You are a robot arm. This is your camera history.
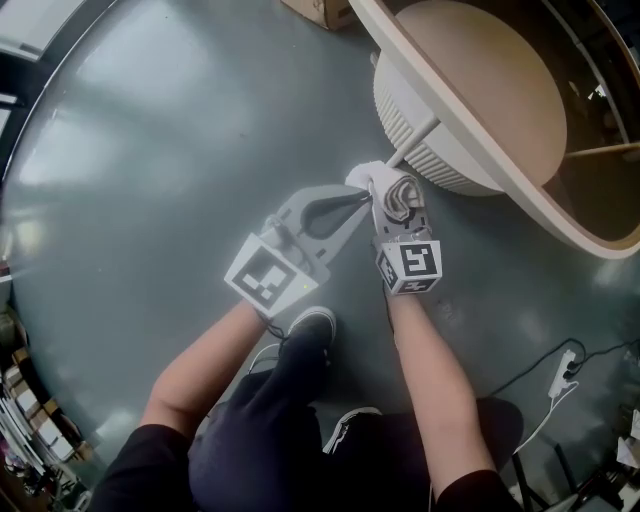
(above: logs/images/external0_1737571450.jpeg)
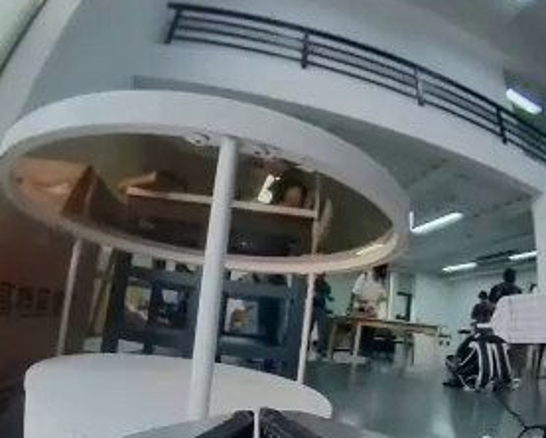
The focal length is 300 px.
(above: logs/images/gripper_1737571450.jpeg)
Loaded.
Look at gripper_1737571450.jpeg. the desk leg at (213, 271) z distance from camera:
0.6 feet
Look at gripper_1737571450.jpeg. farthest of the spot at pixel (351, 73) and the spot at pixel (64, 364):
The spot at pixel (351, 73)
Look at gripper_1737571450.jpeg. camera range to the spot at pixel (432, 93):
12.1 feet
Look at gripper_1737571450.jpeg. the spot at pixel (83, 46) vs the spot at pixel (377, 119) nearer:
The spot at pixel (83, 46)
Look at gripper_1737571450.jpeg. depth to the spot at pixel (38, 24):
4.4 feet
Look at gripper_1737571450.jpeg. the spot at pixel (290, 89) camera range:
9.7 feet
